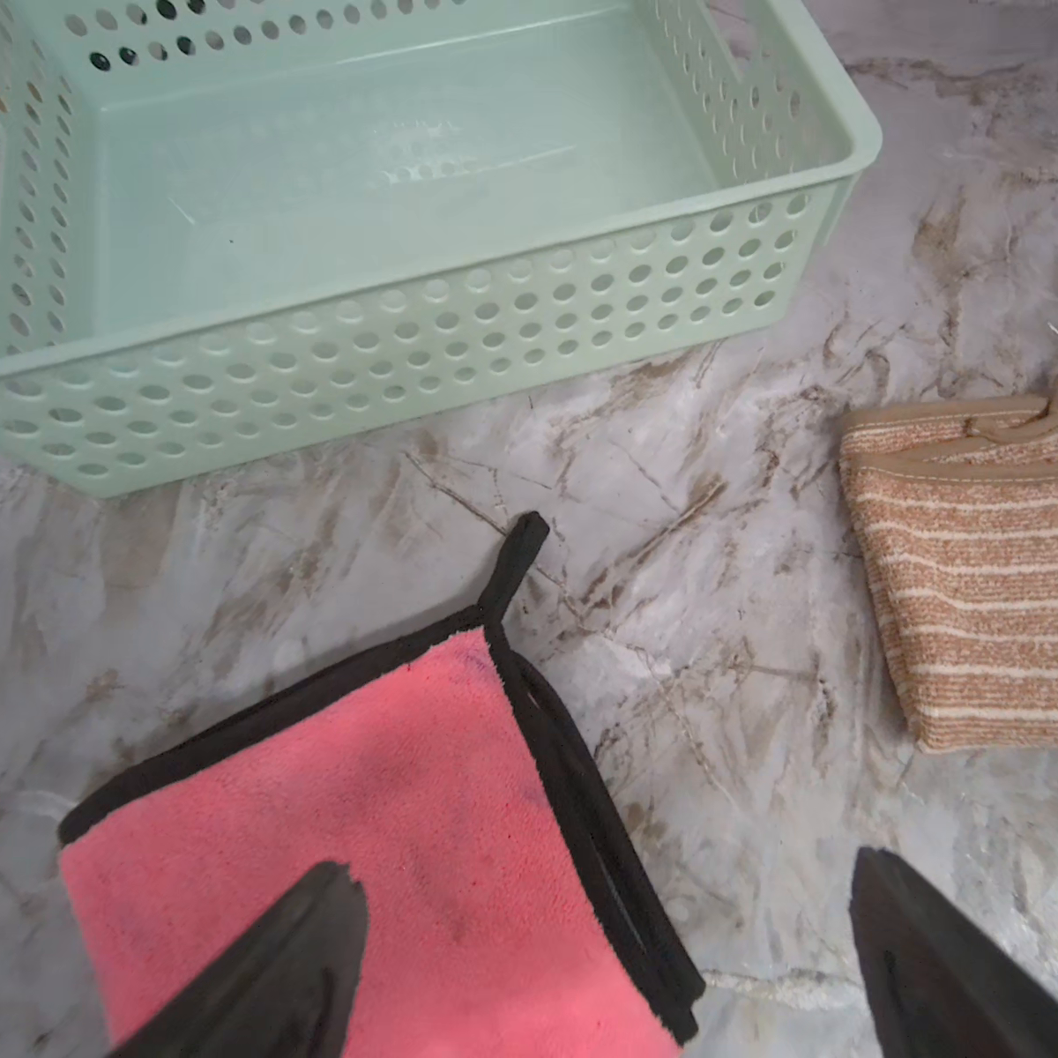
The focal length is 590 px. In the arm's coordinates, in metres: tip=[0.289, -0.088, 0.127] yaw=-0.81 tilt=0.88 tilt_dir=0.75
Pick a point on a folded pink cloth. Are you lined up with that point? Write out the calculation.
Folded pink cloth: at (356, 826)
Where the gripper would land if lowered vertically: (606, 845)
Gap right in the image ≈ -0.077 m
Gap up in the image ≈ 0.006 m
Image right, in the arm's axes = (cos(yaw), sin(yaw)) = (cos(-0.81), sin(-0.81)) = (0.689, -0.724)
Image up, in the arm's axes = (-sin(yaw), cos(yaw)) = (0.724, 0.689)
Move = gap right × image right + gap up × image up = -0.077 × (0.689, -0.724) + 0.006 × (0.724, 0.689) = (-0.049, 0.060) m
Target = tip + move = (0.289, -0.088) + (-0.049, 0.060) = (0.240, -0.028) m
Length of the move = √((-0.049)² + 0.060²) = 0.077 m
Lined up (within 0.02 m)? 0.077 ≥ 0.02, so no
